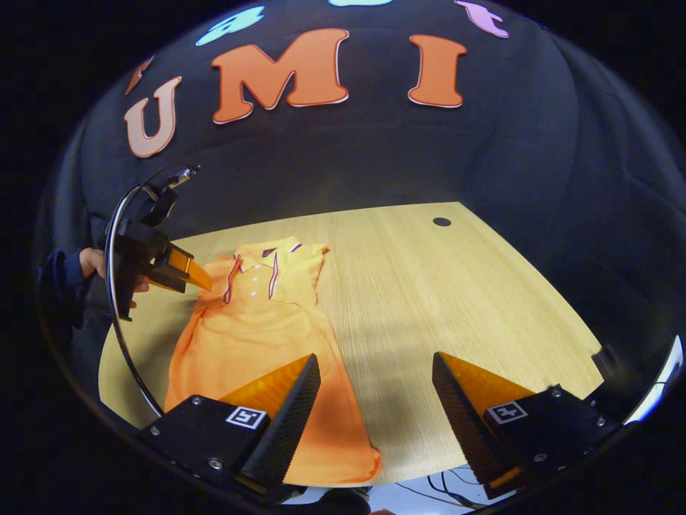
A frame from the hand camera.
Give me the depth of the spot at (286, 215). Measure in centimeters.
69.4 centimeters
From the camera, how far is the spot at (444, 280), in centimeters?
39.6 centimeters
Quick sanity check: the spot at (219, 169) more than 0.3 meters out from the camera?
yes
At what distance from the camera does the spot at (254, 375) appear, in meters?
0.265 meters
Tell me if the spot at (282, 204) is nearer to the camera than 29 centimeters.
no
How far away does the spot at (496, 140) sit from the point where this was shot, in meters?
0.496 meters
